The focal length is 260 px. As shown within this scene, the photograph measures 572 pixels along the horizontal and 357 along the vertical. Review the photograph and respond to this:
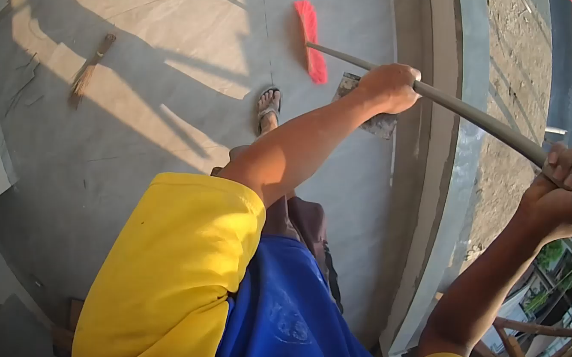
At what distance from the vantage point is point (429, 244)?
1.192 m

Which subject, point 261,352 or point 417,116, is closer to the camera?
point 261,352

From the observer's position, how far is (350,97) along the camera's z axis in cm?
36.0

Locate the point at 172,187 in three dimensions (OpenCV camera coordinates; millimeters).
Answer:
(-106, 9, 231)

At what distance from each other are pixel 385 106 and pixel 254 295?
32.2 centimetres

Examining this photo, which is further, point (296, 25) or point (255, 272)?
point (296, 25)

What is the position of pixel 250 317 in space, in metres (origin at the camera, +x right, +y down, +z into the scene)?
(-0.027, 0.108, 0.183)

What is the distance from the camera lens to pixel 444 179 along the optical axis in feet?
3.409

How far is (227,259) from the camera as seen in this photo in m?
0.200

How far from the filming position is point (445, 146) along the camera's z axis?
1.033 metres

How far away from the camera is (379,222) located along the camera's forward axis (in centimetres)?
148.8

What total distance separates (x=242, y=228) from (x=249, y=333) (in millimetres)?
98

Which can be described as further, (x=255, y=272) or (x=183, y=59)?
(x=183, y=59)

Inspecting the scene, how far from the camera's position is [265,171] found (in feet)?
0.993

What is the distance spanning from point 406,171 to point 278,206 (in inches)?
39.50

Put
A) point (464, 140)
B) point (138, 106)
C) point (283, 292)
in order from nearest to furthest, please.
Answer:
point (283, 292) < point (464, 140) < point (138, 106)

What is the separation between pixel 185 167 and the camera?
136.8cm

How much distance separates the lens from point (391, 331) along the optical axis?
5.658 feet

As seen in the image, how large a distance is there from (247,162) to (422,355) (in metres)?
0.379

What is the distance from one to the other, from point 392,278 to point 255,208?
173.0 centimetres

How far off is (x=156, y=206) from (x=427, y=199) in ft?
4.414

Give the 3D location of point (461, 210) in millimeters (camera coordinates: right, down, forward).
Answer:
(841, 167, 1058)

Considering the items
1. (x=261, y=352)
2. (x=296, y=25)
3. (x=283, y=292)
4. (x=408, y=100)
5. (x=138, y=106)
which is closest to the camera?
(x=261, y=352)
